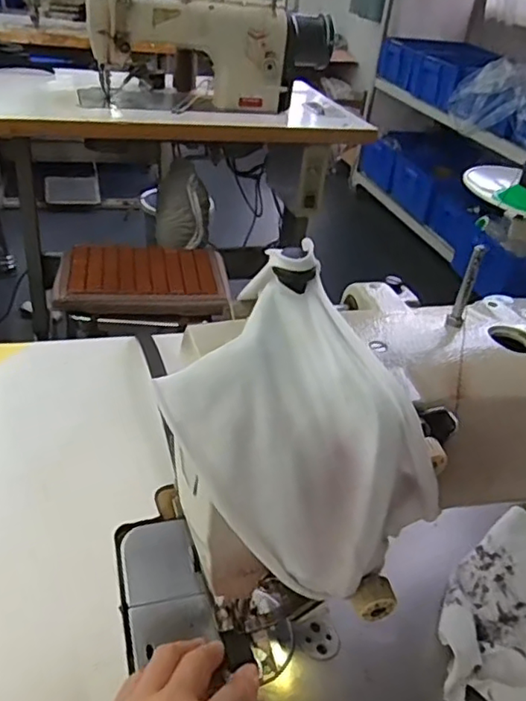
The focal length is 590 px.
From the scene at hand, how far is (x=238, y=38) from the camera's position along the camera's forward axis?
131.2 cm

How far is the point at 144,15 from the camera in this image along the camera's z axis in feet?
4.12

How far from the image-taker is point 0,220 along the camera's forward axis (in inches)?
78.61

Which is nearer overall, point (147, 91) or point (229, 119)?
point (229, 119)

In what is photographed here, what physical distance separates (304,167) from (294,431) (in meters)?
1.34

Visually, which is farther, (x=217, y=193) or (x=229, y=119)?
(x=217, y=193)

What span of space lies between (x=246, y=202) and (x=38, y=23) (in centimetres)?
125.0

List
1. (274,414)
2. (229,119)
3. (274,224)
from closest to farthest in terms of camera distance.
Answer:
(274,414) < (229,119) < (274,224)

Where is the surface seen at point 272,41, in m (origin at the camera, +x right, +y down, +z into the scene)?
(0.022, -0.725, 1.364)

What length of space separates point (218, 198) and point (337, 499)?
1.85m

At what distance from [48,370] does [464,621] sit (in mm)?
409

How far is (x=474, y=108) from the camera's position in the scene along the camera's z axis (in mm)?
2044

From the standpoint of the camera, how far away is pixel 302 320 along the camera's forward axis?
23.5 centimetres

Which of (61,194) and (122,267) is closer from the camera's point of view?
(122,267)

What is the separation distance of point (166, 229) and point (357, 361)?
4.006ft

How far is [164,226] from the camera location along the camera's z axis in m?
1.37

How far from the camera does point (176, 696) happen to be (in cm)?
28.6

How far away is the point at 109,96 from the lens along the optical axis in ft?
4.47

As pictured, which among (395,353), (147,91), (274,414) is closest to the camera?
(274,414)

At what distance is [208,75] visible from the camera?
4.900 feet

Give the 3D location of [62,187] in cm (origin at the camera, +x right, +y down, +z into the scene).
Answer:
(-90.1, -73.4, 262.1)

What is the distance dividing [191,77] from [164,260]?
1.825 ft

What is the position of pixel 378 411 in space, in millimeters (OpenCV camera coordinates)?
(38, 20, 196)
